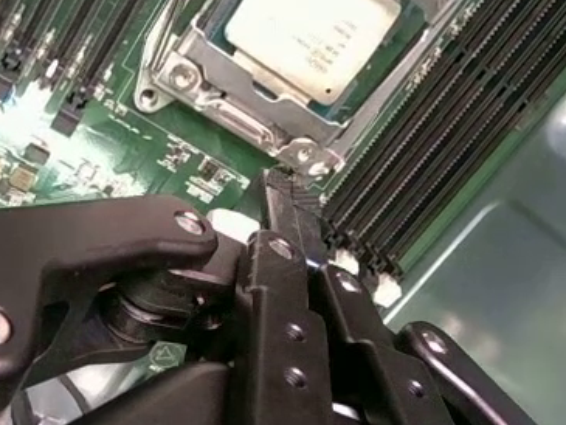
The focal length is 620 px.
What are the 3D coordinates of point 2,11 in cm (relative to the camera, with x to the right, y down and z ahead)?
(-8.0, -5.7, 17.0)

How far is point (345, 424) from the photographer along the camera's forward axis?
3.75 inches

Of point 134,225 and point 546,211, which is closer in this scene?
point 134,225

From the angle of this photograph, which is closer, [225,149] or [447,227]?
[225,149]

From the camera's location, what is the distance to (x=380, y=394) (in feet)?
0.314

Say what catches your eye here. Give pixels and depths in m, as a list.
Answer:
- cpu cover (424,14): 0.195 m

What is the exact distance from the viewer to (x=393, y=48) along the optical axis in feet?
0.658

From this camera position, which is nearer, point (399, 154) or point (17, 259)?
point (17, 259)

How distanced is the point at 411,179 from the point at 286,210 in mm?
81

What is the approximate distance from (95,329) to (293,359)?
0.039 m

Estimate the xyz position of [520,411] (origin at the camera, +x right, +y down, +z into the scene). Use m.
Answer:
(0.044, 0.037, 0.117)

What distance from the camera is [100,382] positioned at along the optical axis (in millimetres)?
254

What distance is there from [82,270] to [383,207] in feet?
0.493

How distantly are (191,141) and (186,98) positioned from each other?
17 mm

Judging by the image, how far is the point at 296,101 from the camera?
195mm

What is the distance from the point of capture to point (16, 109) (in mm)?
185

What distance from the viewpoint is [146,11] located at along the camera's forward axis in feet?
0.590

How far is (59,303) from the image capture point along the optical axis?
0.307 ft
